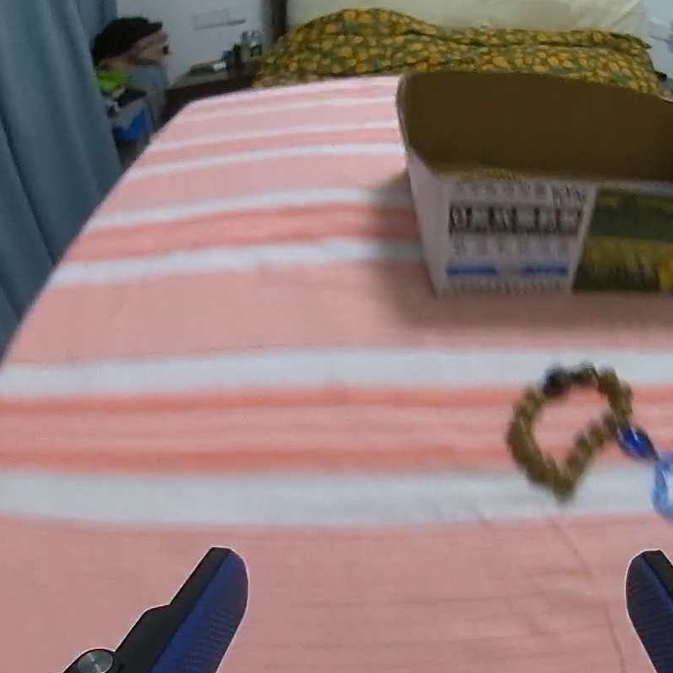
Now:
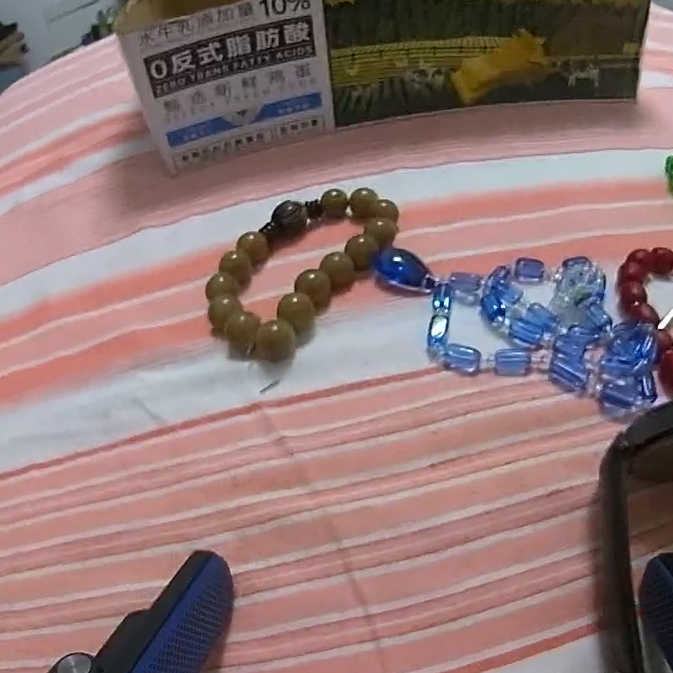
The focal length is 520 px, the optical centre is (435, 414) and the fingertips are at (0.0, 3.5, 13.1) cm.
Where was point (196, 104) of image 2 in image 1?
[478, 250]
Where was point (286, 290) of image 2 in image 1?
[568, 443]
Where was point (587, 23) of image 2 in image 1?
out of view
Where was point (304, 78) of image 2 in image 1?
[562, 253]
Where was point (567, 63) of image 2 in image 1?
out of view
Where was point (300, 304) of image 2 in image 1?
[581, 457]
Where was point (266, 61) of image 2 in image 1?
[541, 235]
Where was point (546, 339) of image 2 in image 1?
out of view
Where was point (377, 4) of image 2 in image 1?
[628, 210]
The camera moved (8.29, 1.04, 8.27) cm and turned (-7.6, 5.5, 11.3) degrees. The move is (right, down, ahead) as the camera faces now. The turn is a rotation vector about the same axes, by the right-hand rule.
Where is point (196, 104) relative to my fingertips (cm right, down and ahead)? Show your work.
Match in image 1: (478, 250)
Lens distortion: too large to triangulate
Depth by eye ≈ 18.5 cm
Right of the camera ≈ -10.7 cm
Down from the camera ≈ -14.0 cm
Offset = (right, down, depth) - fingertips = (-10.7, -14.0, 18.5) - (0.0, 3.5, 13.1) = (-10.7, -17.5, 5.4) cm
Would the fingertips close on that exact spot? no
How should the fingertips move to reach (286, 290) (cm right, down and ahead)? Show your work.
Match in image 1: (568, 443)
Lens distortion: small
With the camera's turn undone = (568, 443) rotated by (7.6, -5.5, -11.3) degrees = (513, 353)
Shift in x = 513 - 286 = 227 px
Pixels from centre = 513 - 435 = 78 px
Depth = (focal length · move right - pixels from centre · move ahead) / shift = (520 · 8.29 - 78 · 8.27) / 227 = (4310.8 - 645.06) / 227 = 3665.74 / 227 = 16.1 cm
Right of the camera ≈ -4.8 cm
Down from the camera ≈ -4.0 cm
Offset = (right, down, depth) - fingertips = (-4.8, -4.0, 16.1) - (0.0, 3.5, 13.1) = (-4.8, -7.5, 3.0) cm
Would the fingertips close on that exact spot? no
